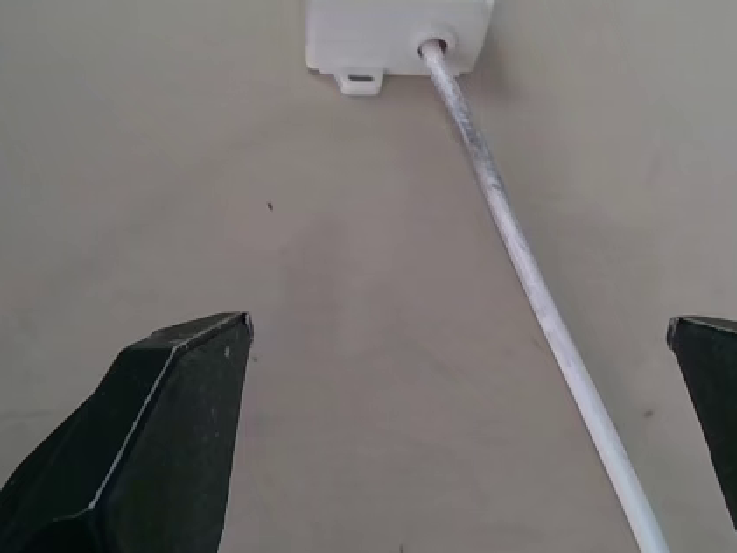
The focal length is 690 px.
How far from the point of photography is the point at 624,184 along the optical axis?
246 mm

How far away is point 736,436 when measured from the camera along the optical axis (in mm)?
84

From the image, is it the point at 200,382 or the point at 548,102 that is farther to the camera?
the point at 548,102

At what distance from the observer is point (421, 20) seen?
0.22 m

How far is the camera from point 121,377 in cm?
7.3

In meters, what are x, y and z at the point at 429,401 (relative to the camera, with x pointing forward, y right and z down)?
(0.195, 0.017, 0.035)

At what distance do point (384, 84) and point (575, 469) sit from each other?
0.491 ft

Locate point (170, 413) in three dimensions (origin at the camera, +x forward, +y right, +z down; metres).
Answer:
(0.073, -0.020, 0.014)

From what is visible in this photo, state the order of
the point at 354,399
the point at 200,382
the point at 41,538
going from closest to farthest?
the point at 41,538, the point at 200,382, the point at 354,399

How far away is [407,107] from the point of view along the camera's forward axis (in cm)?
25.1

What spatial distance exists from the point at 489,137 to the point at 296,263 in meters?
0.09

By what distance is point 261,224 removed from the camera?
0.713 feet

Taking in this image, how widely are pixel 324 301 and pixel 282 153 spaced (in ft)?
0.19

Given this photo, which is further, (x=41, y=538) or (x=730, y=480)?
(x=730, y=480)

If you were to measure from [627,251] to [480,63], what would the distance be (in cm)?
9.1

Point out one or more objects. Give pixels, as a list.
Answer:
- thin white cord (526, 266)

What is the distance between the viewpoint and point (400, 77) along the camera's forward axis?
25.7 centimetres

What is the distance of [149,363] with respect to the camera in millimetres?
75
